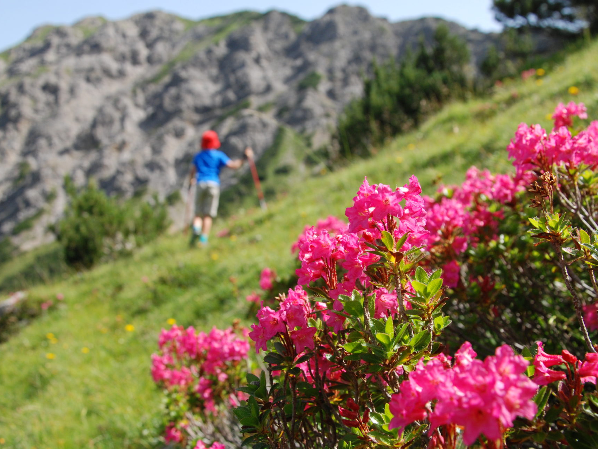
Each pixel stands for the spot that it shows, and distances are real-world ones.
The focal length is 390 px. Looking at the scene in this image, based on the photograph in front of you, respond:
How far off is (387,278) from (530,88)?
8.35 metres

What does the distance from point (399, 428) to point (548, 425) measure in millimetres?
318

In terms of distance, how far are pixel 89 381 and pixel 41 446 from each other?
0.94 m

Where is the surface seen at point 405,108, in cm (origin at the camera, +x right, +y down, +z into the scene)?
(500, -541, 1874)

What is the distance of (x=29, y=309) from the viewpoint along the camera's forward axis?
8.01m

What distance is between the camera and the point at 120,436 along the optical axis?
129 inches

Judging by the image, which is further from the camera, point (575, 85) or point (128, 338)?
point (575, 85)

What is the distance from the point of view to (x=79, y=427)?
3605 millimetres

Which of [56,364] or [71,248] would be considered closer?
[56,364]

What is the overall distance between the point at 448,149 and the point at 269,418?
5.45 m

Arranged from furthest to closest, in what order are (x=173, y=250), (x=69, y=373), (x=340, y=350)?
(x=173, y=250), (x=69, y=373), (x=340, y=350)

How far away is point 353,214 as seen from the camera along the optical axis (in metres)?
1.10

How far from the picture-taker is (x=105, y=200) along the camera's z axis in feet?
44.4

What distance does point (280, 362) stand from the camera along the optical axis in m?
1.15

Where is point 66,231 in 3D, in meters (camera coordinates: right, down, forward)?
(-7.04, 0.21, 11.79)

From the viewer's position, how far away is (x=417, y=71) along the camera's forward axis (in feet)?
66.7

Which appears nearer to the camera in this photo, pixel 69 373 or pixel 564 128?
pixel 564 128

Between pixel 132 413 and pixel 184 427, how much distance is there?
1.42m

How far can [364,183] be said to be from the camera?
1.12 meters

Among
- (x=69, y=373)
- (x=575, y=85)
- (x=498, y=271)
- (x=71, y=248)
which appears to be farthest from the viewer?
(x=71, y=248)

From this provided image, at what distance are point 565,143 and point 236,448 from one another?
204cm

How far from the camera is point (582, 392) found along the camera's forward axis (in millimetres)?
1017

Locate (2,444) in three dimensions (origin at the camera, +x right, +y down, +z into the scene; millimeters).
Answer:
(-3017, 2245, 3922)
